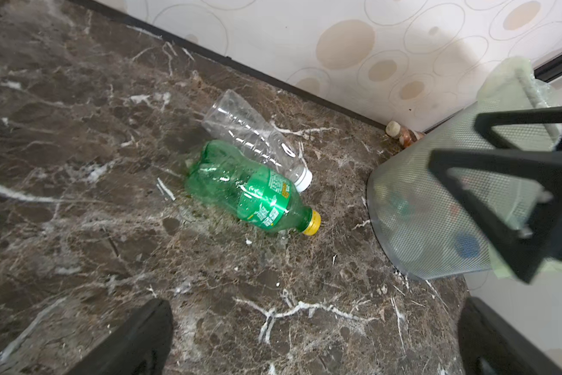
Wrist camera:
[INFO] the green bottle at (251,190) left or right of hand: left
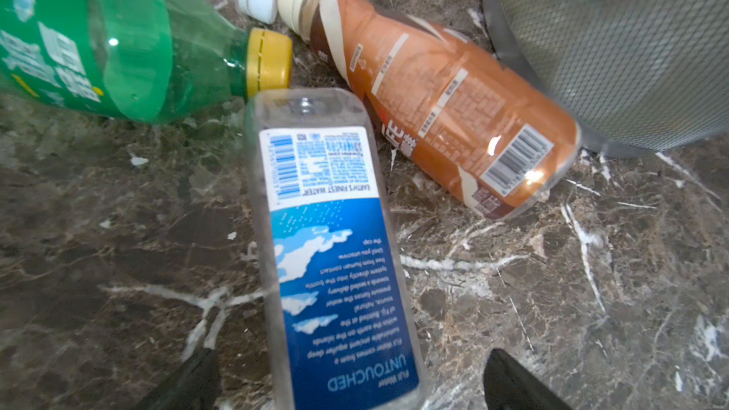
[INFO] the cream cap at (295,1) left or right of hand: left
